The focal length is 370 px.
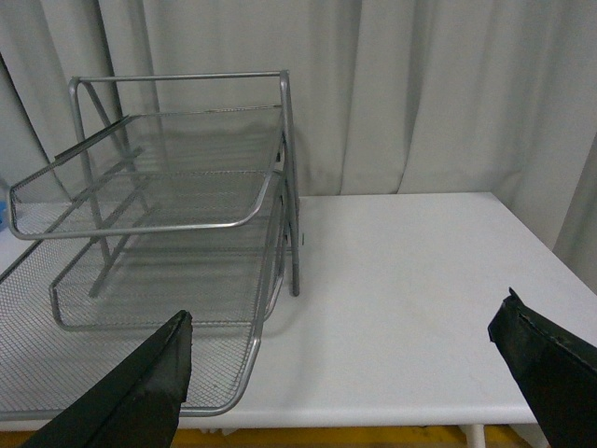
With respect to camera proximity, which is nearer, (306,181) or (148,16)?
(148,16)

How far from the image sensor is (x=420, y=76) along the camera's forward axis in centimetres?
61.1

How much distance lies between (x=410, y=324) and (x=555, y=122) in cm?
45.5

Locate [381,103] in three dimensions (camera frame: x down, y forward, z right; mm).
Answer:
(-212, 625, 138)

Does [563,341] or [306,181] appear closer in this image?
[563,341]

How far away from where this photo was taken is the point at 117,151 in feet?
1.808

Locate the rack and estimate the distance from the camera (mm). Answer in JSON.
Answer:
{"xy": [168, 228], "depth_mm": 334}

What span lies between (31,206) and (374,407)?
1.299ft

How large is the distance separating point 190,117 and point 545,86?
0.593 meters

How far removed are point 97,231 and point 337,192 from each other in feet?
1.555

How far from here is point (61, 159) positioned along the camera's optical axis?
0.436 metres

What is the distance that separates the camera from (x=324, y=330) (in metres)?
0.439

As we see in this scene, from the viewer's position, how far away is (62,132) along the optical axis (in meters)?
0.664

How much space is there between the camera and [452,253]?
56.3cm

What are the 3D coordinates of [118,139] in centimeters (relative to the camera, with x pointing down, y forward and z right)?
(-13.3, 55.1, -27.0)

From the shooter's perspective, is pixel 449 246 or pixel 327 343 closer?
pixel 327 343

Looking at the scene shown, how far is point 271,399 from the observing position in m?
0.365

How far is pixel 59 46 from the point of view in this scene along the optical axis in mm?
574
